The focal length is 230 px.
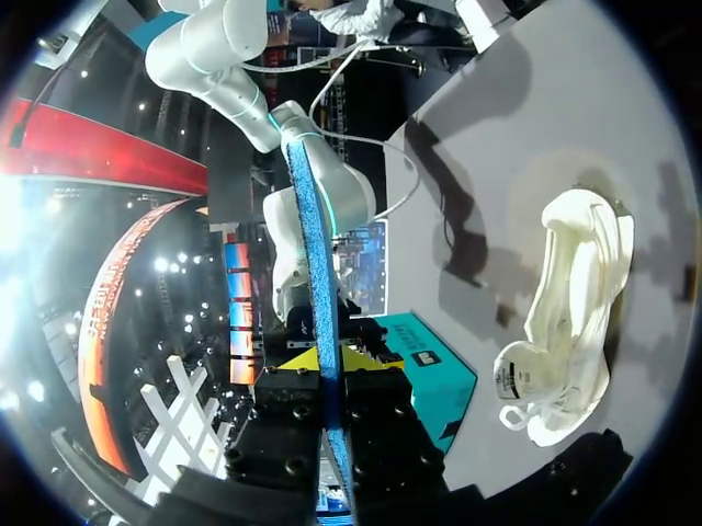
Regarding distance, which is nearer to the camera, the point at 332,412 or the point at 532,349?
the point at 332,412

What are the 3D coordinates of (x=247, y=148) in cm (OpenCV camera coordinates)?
(-97.5, -115.8, 201.4)

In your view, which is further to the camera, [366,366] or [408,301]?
[408,301]

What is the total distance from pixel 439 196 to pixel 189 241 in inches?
236.70

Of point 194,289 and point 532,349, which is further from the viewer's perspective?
point 194,289

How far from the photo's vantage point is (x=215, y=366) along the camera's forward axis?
219.69 inches

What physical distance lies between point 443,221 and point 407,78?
7.974 feet

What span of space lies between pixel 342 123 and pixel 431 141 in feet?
6.466

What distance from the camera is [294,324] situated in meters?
0.212

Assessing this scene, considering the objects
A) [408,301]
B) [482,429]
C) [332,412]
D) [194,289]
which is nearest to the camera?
[332,412]

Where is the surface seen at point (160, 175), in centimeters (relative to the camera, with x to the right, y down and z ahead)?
(-332.9, -158.0, 304.0)

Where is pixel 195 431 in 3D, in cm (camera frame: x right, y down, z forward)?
(-343.3, 393.1, 348.1)

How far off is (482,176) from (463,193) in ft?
0.227

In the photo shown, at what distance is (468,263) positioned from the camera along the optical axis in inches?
16.21

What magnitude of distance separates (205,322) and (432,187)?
667.3 cm

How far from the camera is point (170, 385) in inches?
144.05

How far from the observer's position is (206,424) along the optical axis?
3.950 metres

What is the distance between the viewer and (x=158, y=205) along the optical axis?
12.380 feet

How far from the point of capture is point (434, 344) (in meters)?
0.503

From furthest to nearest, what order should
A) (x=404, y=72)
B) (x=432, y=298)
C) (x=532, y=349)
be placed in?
1. (x=404, y=72)
2. (x=432, y=298)
3. (x=532, y=349)

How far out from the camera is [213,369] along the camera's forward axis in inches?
213.93

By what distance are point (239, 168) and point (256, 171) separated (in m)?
0.186

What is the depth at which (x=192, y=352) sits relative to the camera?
189.62 inches
